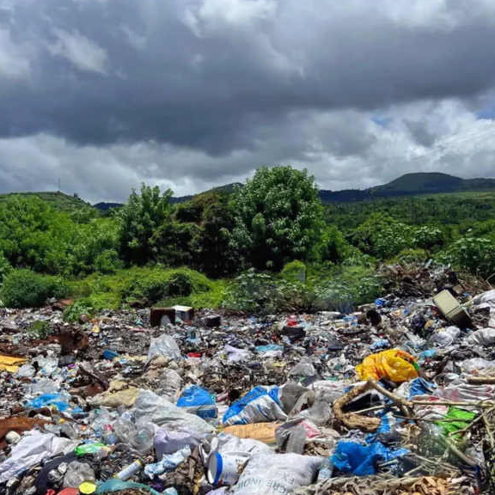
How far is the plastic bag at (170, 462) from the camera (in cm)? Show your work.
Endpoints: (144, 472), (191, 452)
Real span ≈ 42.6 cm
Span in the image = sqrt((191 - 144)^2 + (472 - 452)^2) = 51 px
Focal length ≈ 550 px
Distance from the camera = focal length * real span / span in the image = 550 * 42.6 / 51 = 459.4 cm
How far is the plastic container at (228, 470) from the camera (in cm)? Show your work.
Endpoints: (207, 458), (250, 458)
Real span ≈ 32.9 cm
Span in the image = 250 - 207 = 43 px
Distance from the camera = focal length * real span / span in the image = 550 * 32.9 / 43 = 420.8 cm
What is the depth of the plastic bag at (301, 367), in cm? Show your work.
Endpoints: (289, 372), (317, 372)
Real span ≈ 35.4 cm
Span in the image = 317 - 289 = 28 px
Distance from the camera = focal length * real span / span in the image = 550 * 35.4 / 28 = 695.4 cm
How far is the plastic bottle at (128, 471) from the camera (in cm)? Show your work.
Endpoints: (116, 479), (141, 459)
Real span ≈ 27.0 cm
Span in the image = sqrt((141 - 116)^2 + (479 - 459)^2) = 32 px
Distance from the camera = focal length * real span / span in the image = 550 * 27.0 / 32 = 464.1 cm
